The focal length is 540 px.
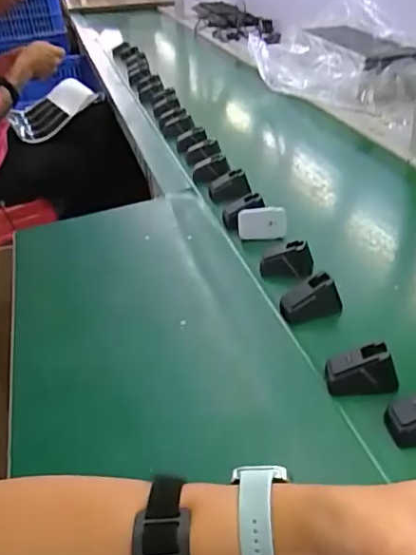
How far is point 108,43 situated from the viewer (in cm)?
253.3

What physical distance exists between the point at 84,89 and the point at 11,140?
10.09 inches

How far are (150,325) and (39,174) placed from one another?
107.4cm

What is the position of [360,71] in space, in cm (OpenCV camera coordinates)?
(35.0, -46.9, 124.1)

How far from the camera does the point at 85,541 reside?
0.348 m

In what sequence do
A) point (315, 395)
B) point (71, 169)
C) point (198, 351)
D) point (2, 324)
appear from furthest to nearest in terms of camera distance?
1. point (71, 169)
2. point (2, 324)
3. point (198, 351)
4. point (315, 395)

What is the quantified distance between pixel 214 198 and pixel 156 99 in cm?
58.0

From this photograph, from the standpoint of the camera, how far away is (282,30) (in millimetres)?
2000

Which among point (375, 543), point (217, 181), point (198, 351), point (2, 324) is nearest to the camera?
point (375, 543)

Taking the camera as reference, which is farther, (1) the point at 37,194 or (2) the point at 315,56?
(1) the point at 37,194

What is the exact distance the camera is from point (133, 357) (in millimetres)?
628

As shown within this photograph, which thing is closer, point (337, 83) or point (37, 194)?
point (337, 83)

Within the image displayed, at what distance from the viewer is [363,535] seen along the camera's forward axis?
10.90 inches

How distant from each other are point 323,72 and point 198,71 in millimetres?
1073

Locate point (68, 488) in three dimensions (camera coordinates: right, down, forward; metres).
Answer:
(-0.093, 0.142, 0.365)

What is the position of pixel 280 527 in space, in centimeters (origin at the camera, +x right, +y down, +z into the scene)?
(4.4, 15.1, 32.0)

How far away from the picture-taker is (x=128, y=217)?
0.887 m

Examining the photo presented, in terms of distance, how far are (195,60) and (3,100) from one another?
107.6cm

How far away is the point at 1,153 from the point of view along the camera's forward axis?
5.115 ft

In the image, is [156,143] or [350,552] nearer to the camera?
[350,552]

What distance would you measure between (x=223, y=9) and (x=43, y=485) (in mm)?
2397

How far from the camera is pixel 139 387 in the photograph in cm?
60.0

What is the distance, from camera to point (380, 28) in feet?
4.740
